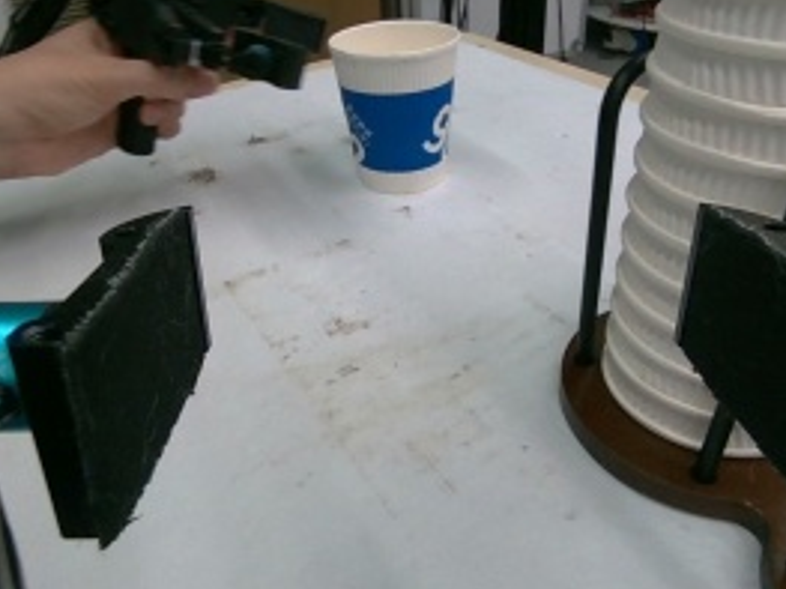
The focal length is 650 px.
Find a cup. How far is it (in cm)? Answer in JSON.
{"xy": [375, 76], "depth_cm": 36.8}
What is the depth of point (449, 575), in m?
0.20
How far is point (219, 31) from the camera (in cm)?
32.8
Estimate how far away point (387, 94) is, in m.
0.37
